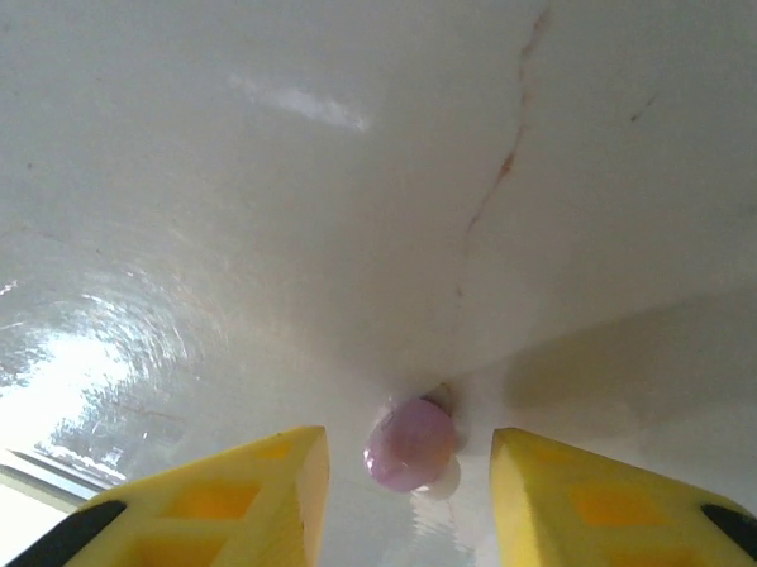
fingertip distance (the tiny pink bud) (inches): 0.2
